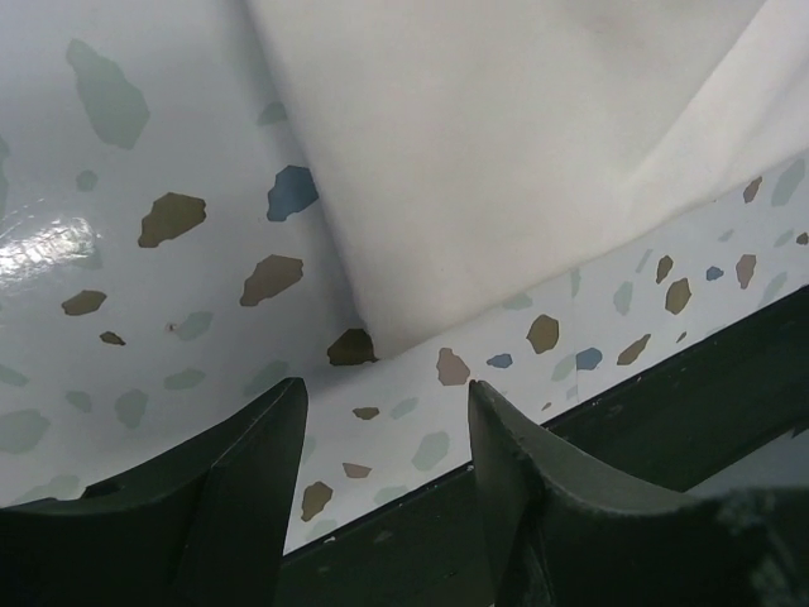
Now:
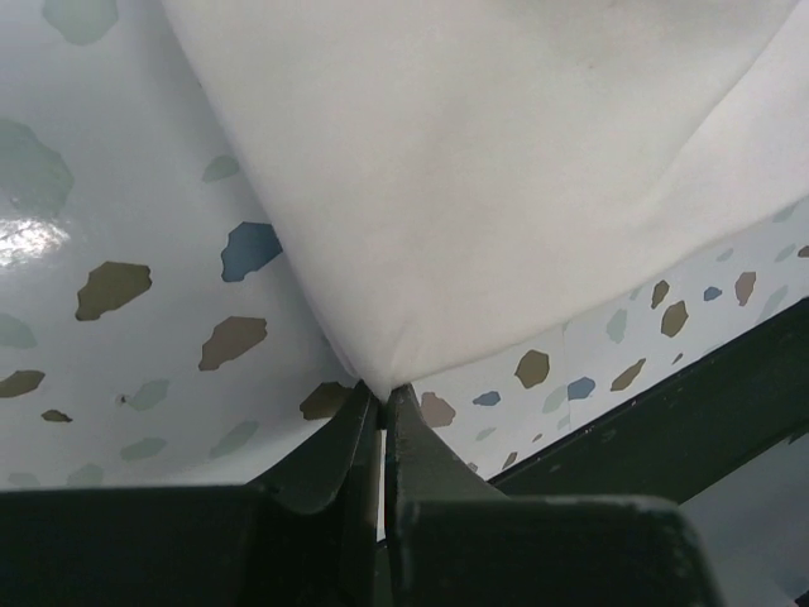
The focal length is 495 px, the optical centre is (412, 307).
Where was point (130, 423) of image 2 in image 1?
[175, 351]
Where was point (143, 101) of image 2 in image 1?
[212, 49]
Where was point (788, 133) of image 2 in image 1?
[782, 115]
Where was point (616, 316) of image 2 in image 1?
[622, 288]
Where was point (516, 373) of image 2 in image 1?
[528, 337]
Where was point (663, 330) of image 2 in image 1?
[667, 307]
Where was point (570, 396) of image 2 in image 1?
[578, 366]
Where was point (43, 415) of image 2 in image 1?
[101, 336]
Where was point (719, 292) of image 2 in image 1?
[721, 273]
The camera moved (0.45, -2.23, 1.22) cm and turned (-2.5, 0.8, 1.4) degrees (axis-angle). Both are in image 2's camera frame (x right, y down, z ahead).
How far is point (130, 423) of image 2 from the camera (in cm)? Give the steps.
Match in image 1: (175, 351)
Lens distortion: small
With the camera's turn undone = (175, 351) rotated by (2.5, -0.8, -1.4) degrees = (168, 335)
Parallax in y = 335 - 423 = -88 px
Pixels from centre = 335 - 307 = 28 px
Depth = (focal length * move down - pixels from centre * move ahead) / parallax = (495 * (-2.23) - 28 * 1.22) / (-88) = (-1103.85 - 34.16) / (-88) = -1138.01 / (-88) = 12.9 cm
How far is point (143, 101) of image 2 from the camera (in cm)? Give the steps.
Match in image 1: (212, 49)
Lens distortion: small
With the camera's turn undone = (212, 49) rotated by (2.5, -0.8, -1.4) degrees = (192, 24)
Parallax in y = 24 - 101 = -77 px
Pixels from centre = 24 - 307 = -283 px
Depth = (focal length * move down - pixels from centre * move ahead) / parallax = (495 * (-2.23) - (-283) * 1.22) / (-77) = (-1103.85 - (-345.26)) / (-77) = -758.59 / (-77) = 9.9 cm
